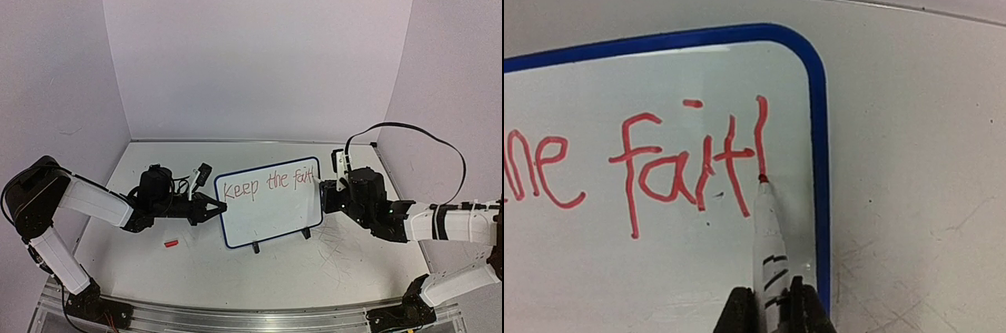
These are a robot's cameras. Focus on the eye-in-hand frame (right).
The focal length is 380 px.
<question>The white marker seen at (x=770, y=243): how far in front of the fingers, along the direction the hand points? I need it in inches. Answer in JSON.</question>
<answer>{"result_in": 0.7}</answer>
